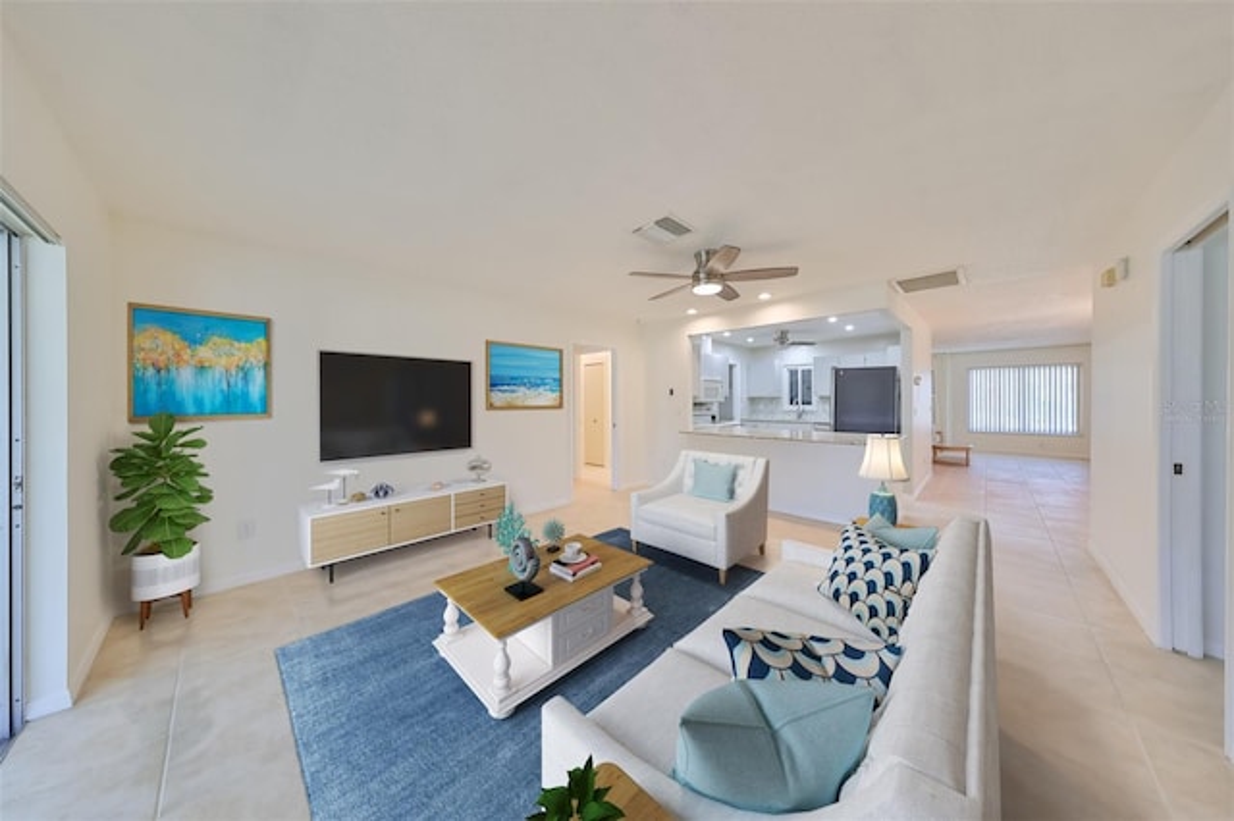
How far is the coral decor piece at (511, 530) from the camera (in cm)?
218.2
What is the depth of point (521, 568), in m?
2.004
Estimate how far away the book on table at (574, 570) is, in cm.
219.9
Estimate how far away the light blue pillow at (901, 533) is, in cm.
191.8
